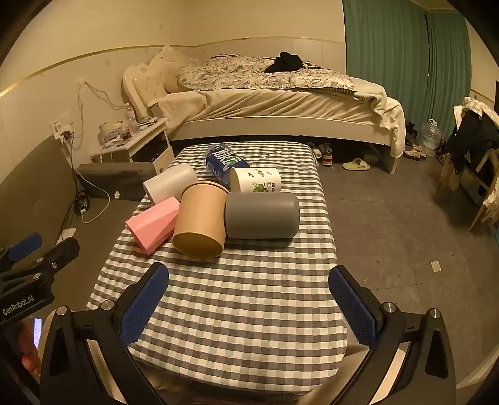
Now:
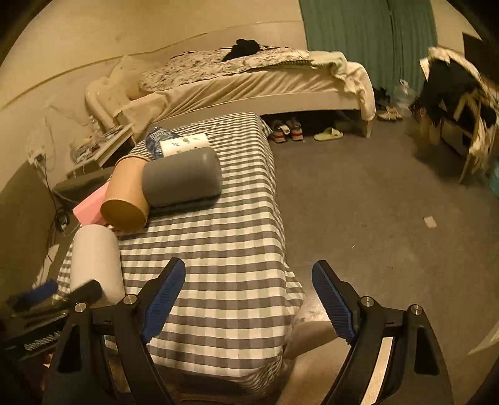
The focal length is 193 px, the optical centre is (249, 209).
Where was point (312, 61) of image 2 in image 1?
[355, 92]
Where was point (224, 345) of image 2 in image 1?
[301, 369]
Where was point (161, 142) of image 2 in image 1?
[235, 170]
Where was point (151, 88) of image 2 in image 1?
[191, 85]
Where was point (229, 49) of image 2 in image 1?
[272, 60]
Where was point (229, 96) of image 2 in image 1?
[269, 111]
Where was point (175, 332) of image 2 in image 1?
[258, 360]
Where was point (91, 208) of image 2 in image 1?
[153, 227]
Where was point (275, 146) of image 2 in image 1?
hidden
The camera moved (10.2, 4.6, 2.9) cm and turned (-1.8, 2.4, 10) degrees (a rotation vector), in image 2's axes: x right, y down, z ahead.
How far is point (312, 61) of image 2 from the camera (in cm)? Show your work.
Match in image 1: (355, 92)
Lens distortion: too large to triangulate
Depth by eye ~ 89.3 cm
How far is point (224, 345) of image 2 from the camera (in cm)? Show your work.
Match in image 1: (301, 369)
Lens distortion: too large to triangulate
Depth by eye ~ 13.3 cm
